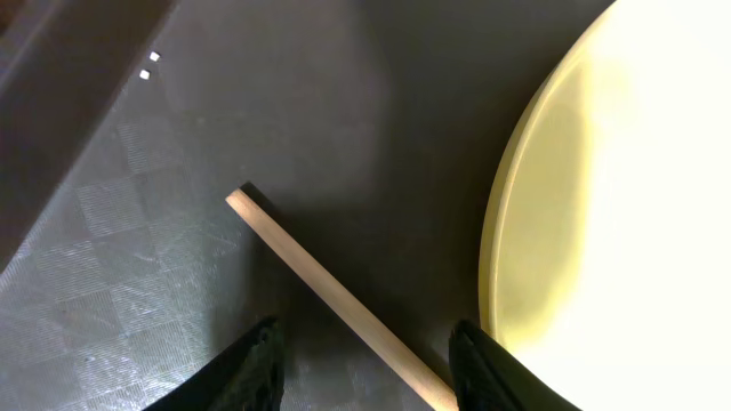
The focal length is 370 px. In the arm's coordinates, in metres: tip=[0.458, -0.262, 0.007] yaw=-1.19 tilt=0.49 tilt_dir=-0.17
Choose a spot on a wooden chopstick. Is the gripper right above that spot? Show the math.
Wooden chopstick: at (320, 283)
Where the gripper would land: (356, 325)
Gap right in the image ≈ -0.010 m
Gap up in the image ≈ 0.013 m
Image right, in the arm's axes = (cos(yaw), sin(yaw)) = (cos(-1.19), sin(-1.19)) = (0.372, -0.928)
Image up, in the arm's axes = (-sin(yaw), cos(yaw)) = (0.928, 0.372)
Move = gap right × image right + gap up × image up = -0.010 × (0.372, -0.928) + 0.013 × (0.928, 0.372) = (0.008, 0.014) m
New position = tip + move = (0.458, -0.262) + (0.008, 0.014) = (0.466, -0.248) m
Length of the move = √(0.008² + 0.014²) = 0.016 m
Lined up (within 0.02 m)? 0.016 < 0.02, so yes
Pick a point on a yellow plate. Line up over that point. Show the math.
Yellow plate: at (618, 206)
Where the gripper would land: (356, 325)
Gap right in the image ≈ 0.086 m
Gap up in the image ≈ 0.034 m
Image right, in the arm's axes = (cos(yaw), sin(yaw)) = (cos(-1.19), sin(-1.19)) = (0.372, -0.928)
Image up, in the arm's axes = (-sin(yaw), cos(yaw)) = (0.928, 0.372)
Move = gap right × image right + gap up × image up = 0.086 × (0.372, -0.928) + 0.034 × (0.928, 0.372) = (0.064, -0.067) m
New position = tip + move = (0.458, -0.262) + (0.064, -0.067) = (0.522, -0.329) m
Length of the move = √(0.064² + (-0.067)²) = 0.093 m
Lined up already (within 0.02 m)? 0.093 ≥ 0.02, so no
